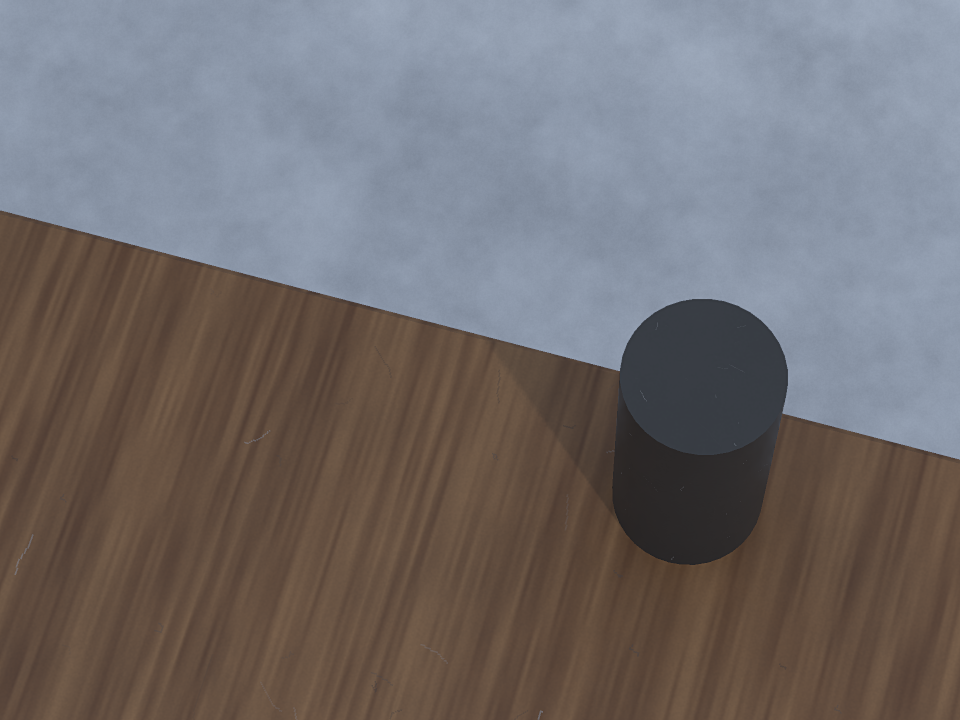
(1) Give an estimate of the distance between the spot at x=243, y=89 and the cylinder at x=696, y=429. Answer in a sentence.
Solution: The Euclidean distance from the spot at x=243, y=89 to the cylinder at x=696, y=429 measures 1.12 m.
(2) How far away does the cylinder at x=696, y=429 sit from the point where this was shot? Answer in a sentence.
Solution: The cylinder at x=696, y=429 has a depth from the camera of 0.69 m.
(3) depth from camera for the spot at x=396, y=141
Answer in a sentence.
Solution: The spot at x=396, y=141 sits 1.76 m from the camera.
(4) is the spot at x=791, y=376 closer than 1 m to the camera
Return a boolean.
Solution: false
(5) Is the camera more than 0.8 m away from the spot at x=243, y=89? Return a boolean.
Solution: true
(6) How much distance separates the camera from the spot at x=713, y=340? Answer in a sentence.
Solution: Relative to the camera, the spot at x=713, y=340 sits at a depth of 0.70 m.
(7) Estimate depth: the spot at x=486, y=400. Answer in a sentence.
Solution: The spot at x=486, y=400 has a depth from the camera of 0.79 m.
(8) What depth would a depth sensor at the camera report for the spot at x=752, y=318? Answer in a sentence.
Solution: The camera sees the spot at x=752, y=318 at a depth of 0.70 m.
